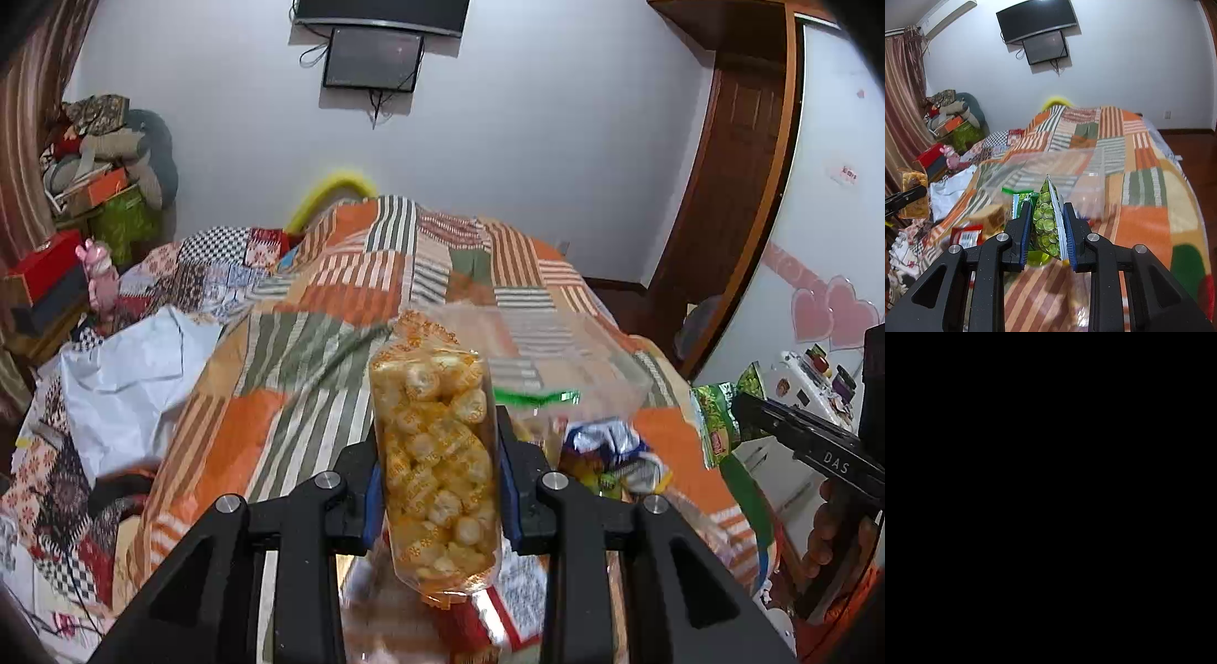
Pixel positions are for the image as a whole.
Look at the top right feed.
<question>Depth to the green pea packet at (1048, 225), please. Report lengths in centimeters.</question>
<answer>That's 10.0 centimeters.</answer>
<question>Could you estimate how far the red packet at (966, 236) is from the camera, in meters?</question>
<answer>Close to 0.224 meters.</answer>
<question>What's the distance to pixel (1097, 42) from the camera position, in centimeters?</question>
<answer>It's about 110.9 centimeters away.</answer>
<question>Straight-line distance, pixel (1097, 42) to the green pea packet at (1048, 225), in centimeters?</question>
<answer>Close to 164.0 centimeters.</answer>
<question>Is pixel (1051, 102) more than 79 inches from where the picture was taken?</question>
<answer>No.</answer>
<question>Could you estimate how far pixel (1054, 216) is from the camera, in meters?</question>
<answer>About 0.101 meters.</answer>
